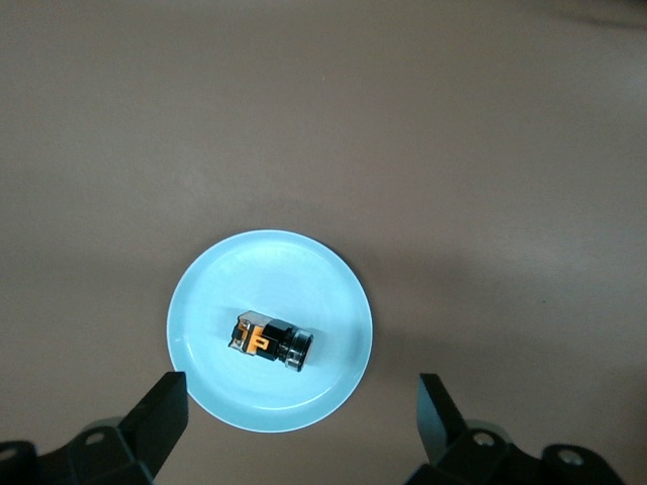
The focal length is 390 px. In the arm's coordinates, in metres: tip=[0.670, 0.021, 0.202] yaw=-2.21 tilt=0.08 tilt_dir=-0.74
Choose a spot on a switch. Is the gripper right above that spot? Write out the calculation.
Switch: at (272, 342)
Going straight down, the gripper lands at: (314, 311)
Offset right in the image: about -0.036 m
Offset up in the image: about -0.019 m
Image right, in the arm's axes = (cos(yaw), sin(yaw)) = (cos(-2.21), sin(-2.21)) = (-0.597, -0.803)
Image up, in the arm's axes = (-sin(yaw), cos(yaw)) = (0.803, -0.597)
Move = offset right * image right + offset up * image up = -0.036 * (-0.597, -0.803) + (-0.019) * (0.803, -0.597) = (0.006, 0.040) m
Target = tip + move = (0.670, 0.021) + (0.006, 0.040) = (0.676, 0.061) m
Distance to move = sqrt(0.006^2 + 0.040^2) = 0.040 m
Lined up (within 0.02 m)? 0.040 >= 0.02, so no
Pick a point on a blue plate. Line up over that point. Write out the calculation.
Blue plate: at (202, 303)
Going straight down, the gripper lands at: (314, 311)
Offset right in the image: about -0.105 m
Offset up in the image: about 0.009 m
Image right, in the arm's axes = (cos(yaw), sin(yaw)) = (cos(-2.21), sin(-2.21)) = (-0.597, -0.803)
Image up, in the arm's axes = (-sin(yaw), cos(yaw)) = (0.803, -0.597)
Move = offset right * image right + offset up * image up = -0.105 * (-0.597, -0.803) + 0.009 * (0.803, -0.597) = (0.070, 0.079) m
Target = tip + move = (0.670, 0.021) + (0.070, 0.079) = (0.740, 0.100) m
Distance to move = sqrt(0.070^2 + 0.079^2) = 0.106 m
Lined up already (within 0.02 m)? 0.106 >= 0.02, so no
